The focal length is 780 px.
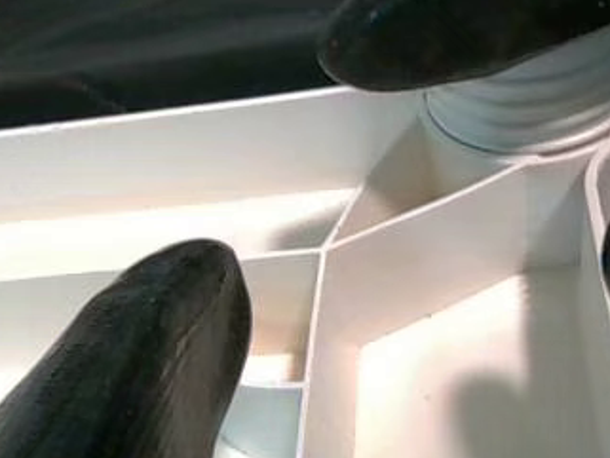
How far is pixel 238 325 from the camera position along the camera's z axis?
0.099 m

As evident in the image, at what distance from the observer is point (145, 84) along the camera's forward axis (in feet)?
0.873

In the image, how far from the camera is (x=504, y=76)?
0.495 ft

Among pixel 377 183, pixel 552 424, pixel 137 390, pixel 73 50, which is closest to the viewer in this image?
pixel 137 390

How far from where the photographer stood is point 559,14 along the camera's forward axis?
0.126 m

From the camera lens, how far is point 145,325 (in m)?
0.077

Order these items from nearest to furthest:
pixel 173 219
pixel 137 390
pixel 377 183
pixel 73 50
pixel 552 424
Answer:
pixel 137 390
pixel 552 424
pixel 377 183
pixel 173 219
pixel 73 50

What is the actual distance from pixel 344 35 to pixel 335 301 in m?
0.053

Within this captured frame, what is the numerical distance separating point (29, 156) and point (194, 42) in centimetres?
8.3

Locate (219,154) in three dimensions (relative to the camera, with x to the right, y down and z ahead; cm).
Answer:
(-2.3, -2.0, 20.9)

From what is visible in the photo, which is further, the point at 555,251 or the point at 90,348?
the point at 555,251

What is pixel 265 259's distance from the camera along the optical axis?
15.8 centimetres

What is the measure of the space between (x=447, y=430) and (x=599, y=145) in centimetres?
6.5

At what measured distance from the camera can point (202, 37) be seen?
27.9cm

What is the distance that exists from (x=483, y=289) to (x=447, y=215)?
0.072 feet

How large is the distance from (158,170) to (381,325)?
84 mm

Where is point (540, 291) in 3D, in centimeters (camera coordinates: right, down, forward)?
(5.1, 1.4, 16.4)

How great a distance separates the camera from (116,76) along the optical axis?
0.272 metres

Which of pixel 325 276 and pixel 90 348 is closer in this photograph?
pixel 90 348

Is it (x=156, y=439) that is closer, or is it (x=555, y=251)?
(x=156, y=439)

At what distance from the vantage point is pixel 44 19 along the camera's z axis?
316mm

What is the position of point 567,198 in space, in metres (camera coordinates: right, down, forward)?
(0.055, -0.006, 0.158)

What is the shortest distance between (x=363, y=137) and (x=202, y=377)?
121 millimetres
